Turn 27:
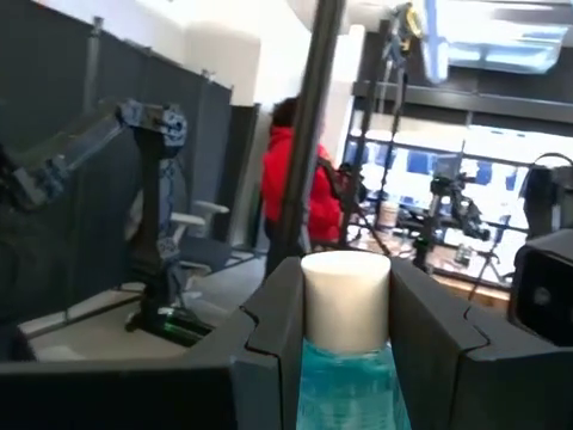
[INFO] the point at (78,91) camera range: 2.18 m
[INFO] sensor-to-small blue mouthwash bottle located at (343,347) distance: 0.09 m
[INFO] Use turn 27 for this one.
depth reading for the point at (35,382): 0.04 m
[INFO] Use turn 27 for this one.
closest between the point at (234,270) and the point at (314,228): the point at (314,228)
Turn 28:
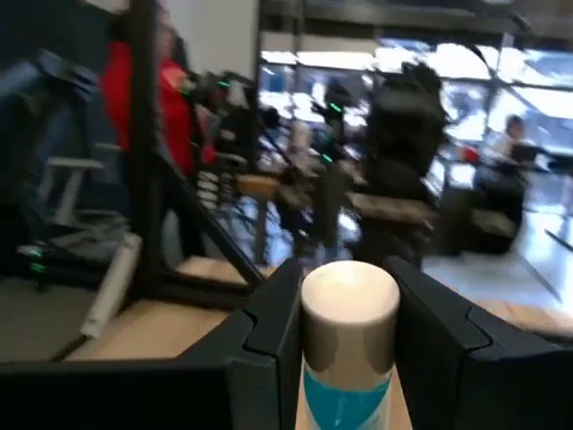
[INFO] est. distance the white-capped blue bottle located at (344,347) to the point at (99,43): 3.56 m
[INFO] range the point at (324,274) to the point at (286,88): 3.95 m
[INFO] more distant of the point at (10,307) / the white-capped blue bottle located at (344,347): the point at (10,307)
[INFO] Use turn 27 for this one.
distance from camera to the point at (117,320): 2.46 m
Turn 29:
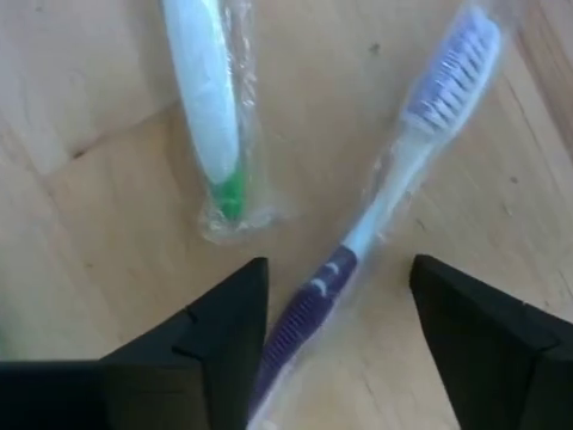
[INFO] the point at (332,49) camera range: 0.09 m
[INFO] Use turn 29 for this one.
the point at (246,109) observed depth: 0.09 m
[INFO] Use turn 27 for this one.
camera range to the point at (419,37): 3.22 m
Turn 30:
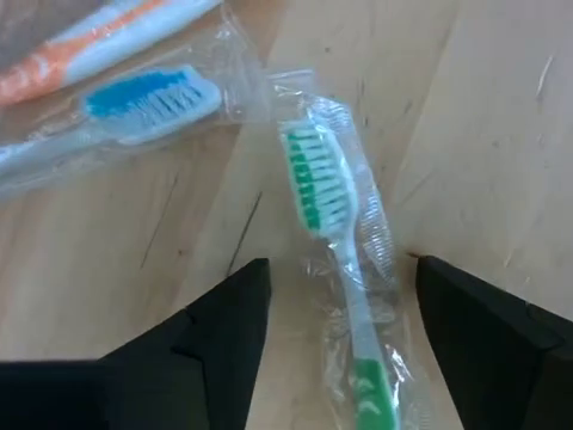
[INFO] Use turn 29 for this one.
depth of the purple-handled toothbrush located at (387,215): 0.09 m
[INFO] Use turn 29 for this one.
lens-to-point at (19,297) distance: 0.10 m
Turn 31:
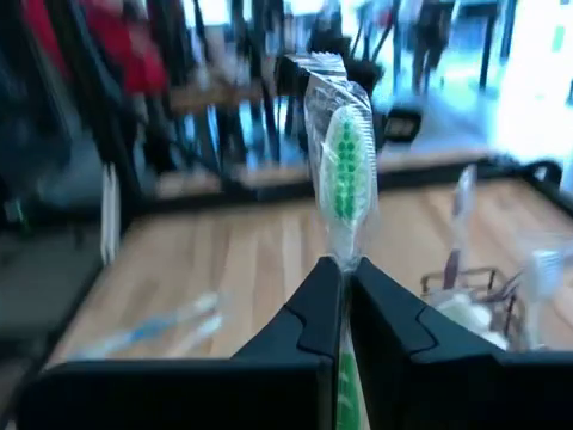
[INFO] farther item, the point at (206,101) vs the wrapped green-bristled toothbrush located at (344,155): the point at (206,101)
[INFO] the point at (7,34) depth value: 2.85 m
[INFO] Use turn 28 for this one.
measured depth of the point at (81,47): 2.87 m
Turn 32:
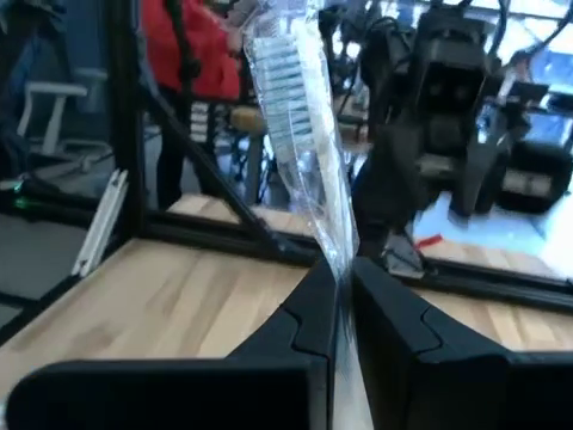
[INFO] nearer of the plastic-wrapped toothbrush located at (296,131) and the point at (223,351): the plastic-wrapped toothbrush located at (296,131)
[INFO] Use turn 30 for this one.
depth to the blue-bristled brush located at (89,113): 0.10 m
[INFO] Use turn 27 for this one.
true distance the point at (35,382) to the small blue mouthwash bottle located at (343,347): 0.07 m
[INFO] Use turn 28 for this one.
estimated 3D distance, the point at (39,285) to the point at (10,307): 0.07 m
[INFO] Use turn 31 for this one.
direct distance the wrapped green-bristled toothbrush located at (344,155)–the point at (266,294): 0.43 m
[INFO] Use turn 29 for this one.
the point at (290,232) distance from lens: 0.09 m
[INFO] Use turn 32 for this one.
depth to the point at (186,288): 0.51 m
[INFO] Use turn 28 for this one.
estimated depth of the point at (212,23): 3.47 m
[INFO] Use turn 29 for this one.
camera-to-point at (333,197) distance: 0.09 m
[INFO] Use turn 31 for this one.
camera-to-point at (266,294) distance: 0.51 m
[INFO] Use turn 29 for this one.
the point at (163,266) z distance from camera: 0.10 m
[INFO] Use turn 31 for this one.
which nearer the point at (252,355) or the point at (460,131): the point at (252,355)
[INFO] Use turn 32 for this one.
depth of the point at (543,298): 0.53 m
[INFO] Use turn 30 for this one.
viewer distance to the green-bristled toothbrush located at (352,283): 0.10 m
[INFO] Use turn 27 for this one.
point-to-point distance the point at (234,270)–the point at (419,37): 2.48 m
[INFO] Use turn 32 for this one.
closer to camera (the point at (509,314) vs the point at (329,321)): the point at (329,321)
